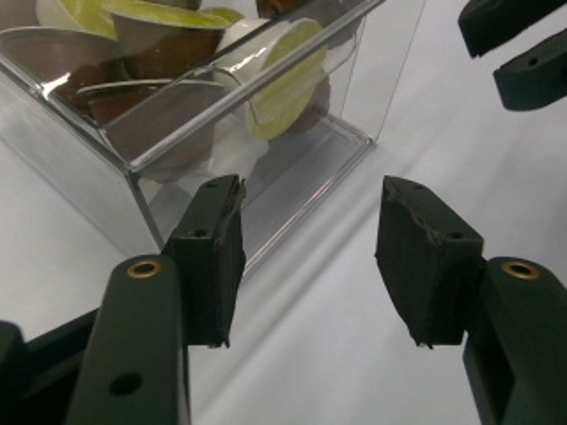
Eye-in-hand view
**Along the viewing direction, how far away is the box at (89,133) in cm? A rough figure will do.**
10 cm

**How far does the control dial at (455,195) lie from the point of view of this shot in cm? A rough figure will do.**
I don't see the control dial anywhere in the frame.

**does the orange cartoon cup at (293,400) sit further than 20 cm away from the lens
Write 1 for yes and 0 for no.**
No orange cartoon cup in view, so I can't say.

